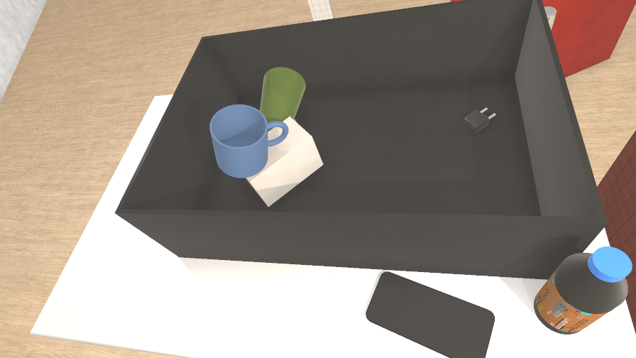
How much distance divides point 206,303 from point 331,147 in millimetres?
356

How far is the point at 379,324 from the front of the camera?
1.676 feet

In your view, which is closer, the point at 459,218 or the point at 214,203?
the point at 459,218

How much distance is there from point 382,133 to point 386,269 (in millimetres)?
269

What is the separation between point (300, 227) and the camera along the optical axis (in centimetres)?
47.4

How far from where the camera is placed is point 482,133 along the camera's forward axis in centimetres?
64.6

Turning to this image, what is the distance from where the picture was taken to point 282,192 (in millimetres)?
671

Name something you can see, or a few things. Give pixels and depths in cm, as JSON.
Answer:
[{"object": "plug", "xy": [477, 120], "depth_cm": 64.4}, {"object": "cup", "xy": [281, 94], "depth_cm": 68.9}, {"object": "phone", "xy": [431, 317], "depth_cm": 49.8}, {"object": "mug", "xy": [243, 133], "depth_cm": 63.1}]

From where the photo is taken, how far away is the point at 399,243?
47.0 cm

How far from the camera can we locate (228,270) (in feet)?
2.052

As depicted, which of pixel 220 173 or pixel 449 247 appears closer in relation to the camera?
pixel 449 247

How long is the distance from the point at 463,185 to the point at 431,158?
7.7 centimetres

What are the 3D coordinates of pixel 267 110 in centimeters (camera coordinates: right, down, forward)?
(-9.2, -12.6, 67.7)

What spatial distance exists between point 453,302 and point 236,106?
42.6 centimetres

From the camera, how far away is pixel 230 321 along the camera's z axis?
57.5 centimetres

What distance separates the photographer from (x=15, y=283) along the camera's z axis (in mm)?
1660

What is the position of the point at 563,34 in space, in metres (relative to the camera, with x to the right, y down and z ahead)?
(0.889, -0.524, 1.330)
